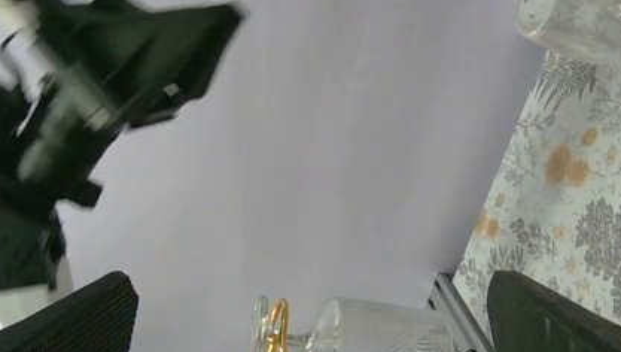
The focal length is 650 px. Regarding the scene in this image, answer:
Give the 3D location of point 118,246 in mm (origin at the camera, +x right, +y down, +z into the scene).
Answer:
(-258, 96, 865)

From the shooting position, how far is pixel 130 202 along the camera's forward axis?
0.842 meters

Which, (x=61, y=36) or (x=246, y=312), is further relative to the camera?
(x=246, y=312)

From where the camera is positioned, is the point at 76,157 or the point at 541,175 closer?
the point at 76,157

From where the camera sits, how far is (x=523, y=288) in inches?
4.91

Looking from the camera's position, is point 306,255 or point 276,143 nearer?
point 276,143

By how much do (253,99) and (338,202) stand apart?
18.3 centimetres

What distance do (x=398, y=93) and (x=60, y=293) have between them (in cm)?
49.2

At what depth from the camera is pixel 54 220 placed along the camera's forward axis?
48.5cm

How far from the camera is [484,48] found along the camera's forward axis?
818 mm

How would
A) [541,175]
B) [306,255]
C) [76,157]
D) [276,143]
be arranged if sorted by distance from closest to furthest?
[76,157] < [541,175] < [276,143] < [306,255]

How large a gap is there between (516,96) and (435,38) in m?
0.138

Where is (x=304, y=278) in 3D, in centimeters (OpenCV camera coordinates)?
(-0.9, 14.5, 91.2)

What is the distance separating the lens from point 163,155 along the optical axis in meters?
0.823

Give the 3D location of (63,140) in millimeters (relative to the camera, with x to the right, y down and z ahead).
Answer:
(-164, -23, 428)

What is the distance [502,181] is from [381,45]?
0.755 feet

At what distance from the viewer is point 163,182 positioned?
0.837 metres

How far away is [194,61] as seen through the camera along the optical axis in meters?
0.419

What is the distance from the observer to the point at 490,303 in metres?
0.146

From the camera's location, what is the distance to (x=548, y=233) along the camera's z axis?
27.56 inches

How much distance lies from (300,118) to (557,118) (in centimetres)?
30.9

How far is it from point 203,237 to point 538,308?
2.564 feet

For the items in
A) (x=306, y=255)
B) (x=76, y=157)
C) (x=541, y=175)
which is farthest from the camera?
(x=306, y=255)
